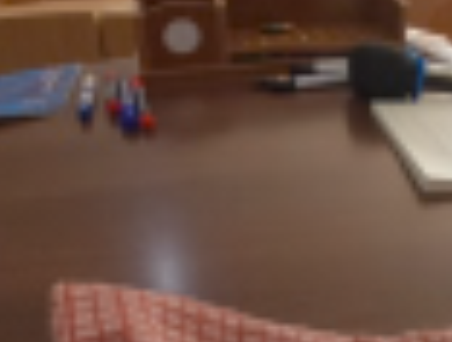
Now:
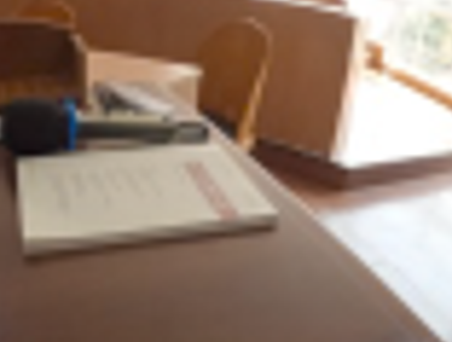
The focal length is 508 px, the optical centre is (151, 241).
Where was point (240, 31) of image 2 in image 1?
out of view
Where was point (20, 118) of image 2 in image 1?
[365, 61]
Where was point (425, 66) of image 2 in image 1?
out of view
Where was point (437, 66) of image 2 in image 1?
out of view
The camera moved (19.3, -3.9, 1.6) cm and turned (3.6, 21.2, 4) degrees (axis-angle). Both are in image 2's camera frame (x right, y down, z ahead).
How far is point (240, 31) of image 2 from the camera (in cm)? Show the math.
Match in image 1: out of view, so can't triangulate
Depth by eye ~ 200.0 cm
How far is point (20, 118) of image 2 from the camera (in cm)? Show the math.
Match in image 1: (365, 61)
Lens distortion: too large to triangulate
Depth by eye ~ 59.5 cm
